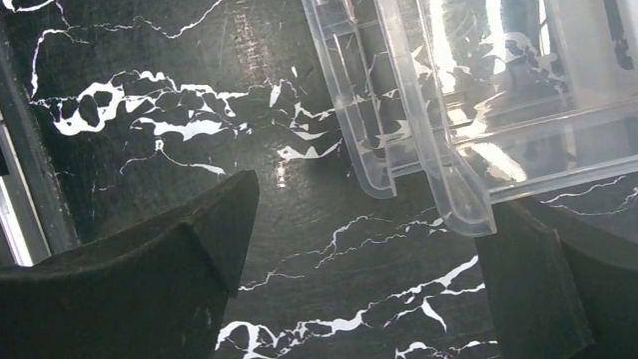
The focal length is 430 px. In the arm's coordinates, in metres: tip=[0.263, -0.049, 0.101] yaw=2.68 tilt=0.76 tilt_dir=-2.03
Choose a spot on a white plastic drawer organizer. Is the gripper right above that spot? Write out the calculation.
White plastic drawer organizer: pixel (547, 16)
Where the gripper would land: (362, 140)
Gap right in the picture: about 0.099 m
Gap up in the picture: about 0.067 m
Picture right, in the arm's axes = (cos(yaw), sin(yaw)) = (cos(2.68), sin(2.68)) = (-0.895, 0.445)
Picture up, in the arm's axes = (-sin(yaw), cos(yaw)) = (-0.445, -0.895)
Move = gap right * picture right + gap up * picture up = 0.099 * (-0.895, 0.445) + 0.067 * (-0.445, -0.895) = (-0.118, -0.016) m
Target = tip + move = (0.263, -0.049) + (-0.118, -0.016) = (0.145, -0.065) m
Distance to move = sqrt((-0.118)^2 + (-0.016)^2) = 0.119 m
Lined up (within 0.02 m)? 0.119 >= 0.02, so no
